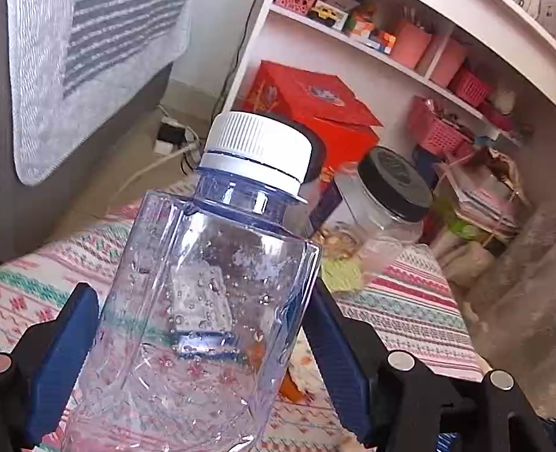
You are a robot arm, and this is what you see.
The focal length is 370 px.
Could you work out the distance between the crumpled bottle @ (201, 340) and point (254, 142)? Measure in centimeters. Roughly is fine. Answer in a sentence.
It's about 6 centimetres.
I'd like the distance from the camera to the crumpled bottle @ (201, 340). Measure in centimeters. Roughly is fine. Tell me briefly.
Maybe 10 centimetres.
What depth would a depth sensor at the camera report for point (501, 346)? Measure in centimeters. Roughly is fine. Answer in a sentence.
Its depth is about 83 centimetres.
Range to point (306, 369)? Measure in centimeters. Roughly is fine. Tell me briefly.
Roughly 32 centimetres from the viewpoint.
Is point (421, 72) farther from the camera than point (254, 142), or is it the other way around? Answer in a sentence.
Point (421, 72) is further away.
what is distance of point (258, 222) to the camera
Measure in centimeters. Roughly is fine. Tell me briefly.
Approximately 11 centimetres.
